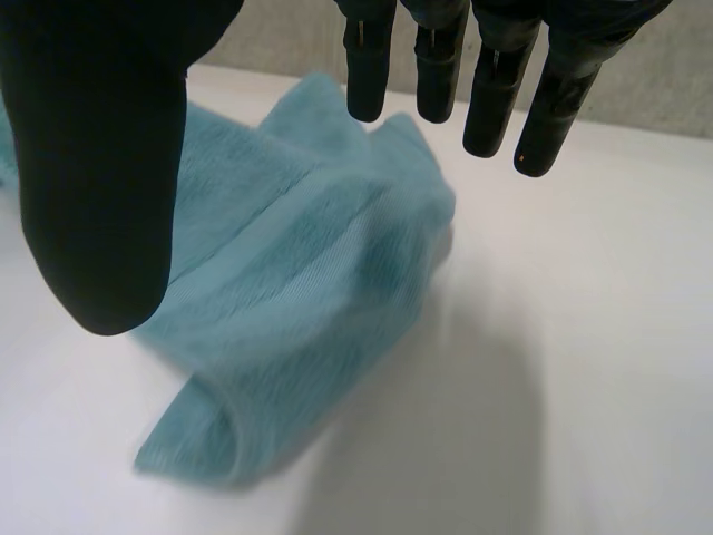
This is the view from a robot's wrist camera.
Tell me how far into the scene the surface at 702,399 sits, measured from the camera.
Maybe 31.4 centimeters.
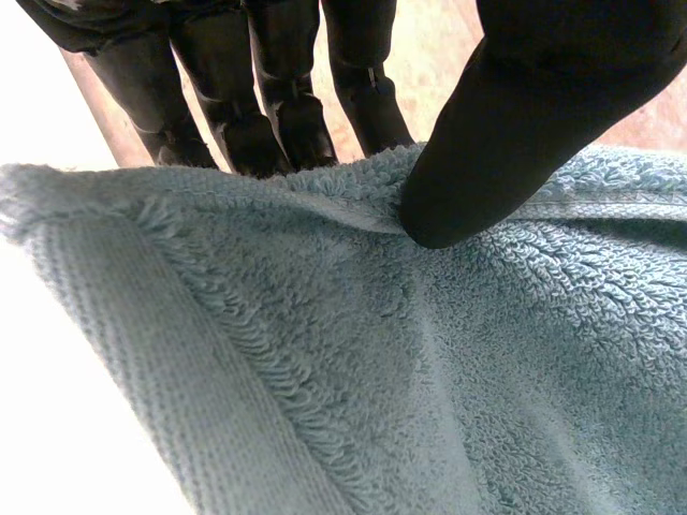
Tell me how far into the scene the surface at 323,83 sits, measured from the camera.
Maybe 62.0 centimeters.
